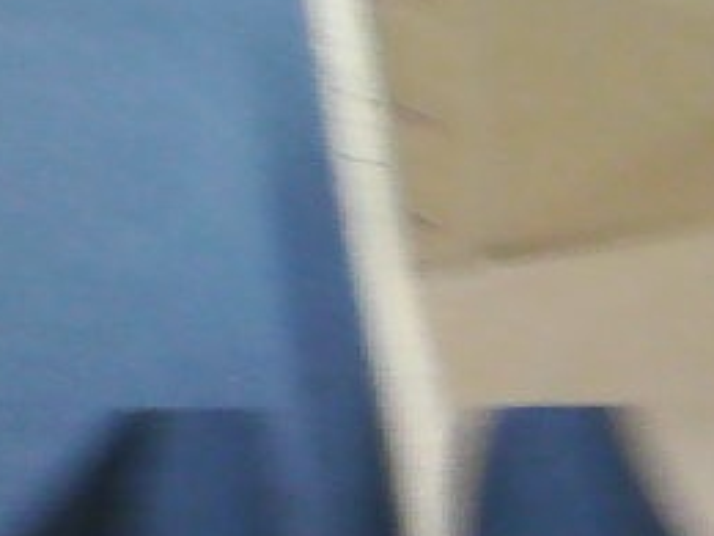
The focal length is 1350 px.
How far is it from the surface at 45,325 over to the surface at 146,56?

Estimated: 12.4 cm.

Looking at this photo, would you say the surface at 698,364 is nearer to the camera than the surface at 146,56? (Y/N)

Y

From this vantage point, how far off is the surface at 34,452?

The camera is 46.5 cm from the surface at 34,452.

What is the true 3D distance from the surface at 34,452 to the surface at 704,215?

approx 23.9 cm

